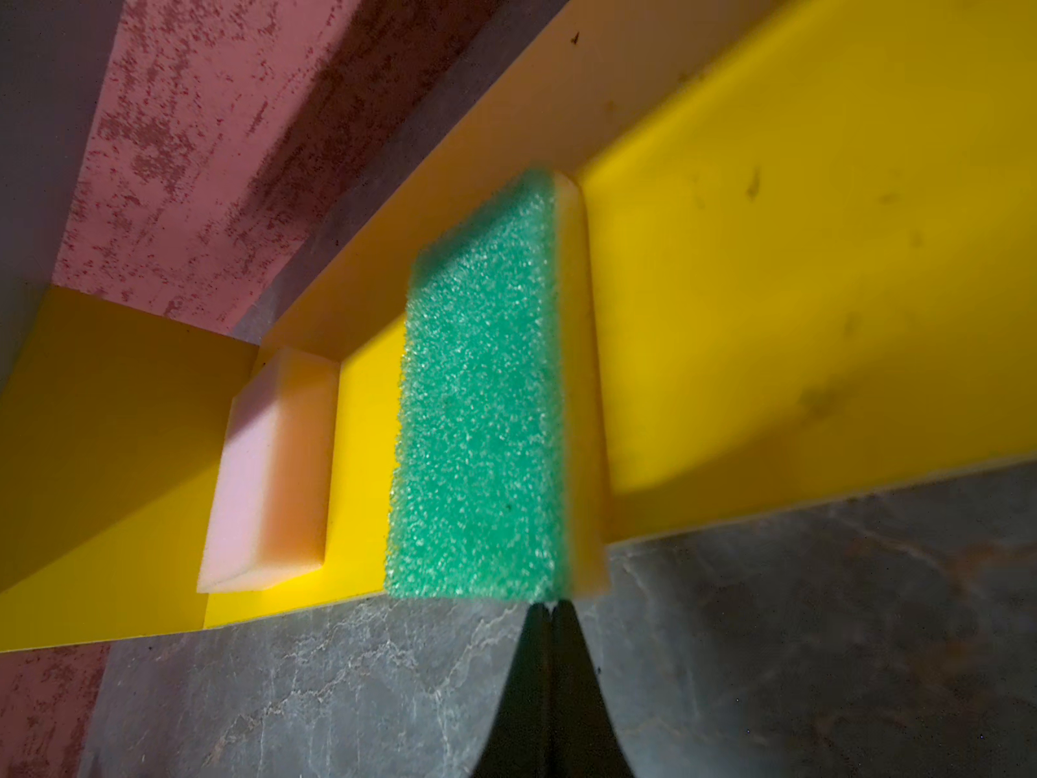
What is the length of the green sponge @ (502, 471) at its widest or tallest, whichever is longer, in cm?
11.0 cm
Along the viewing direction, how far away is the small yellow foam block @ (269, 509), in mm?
191 mm
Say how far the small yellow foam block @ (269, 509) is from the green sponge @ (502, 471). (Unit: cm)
13.7 cm
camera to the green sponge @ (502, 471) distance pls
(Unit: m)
0.114 m
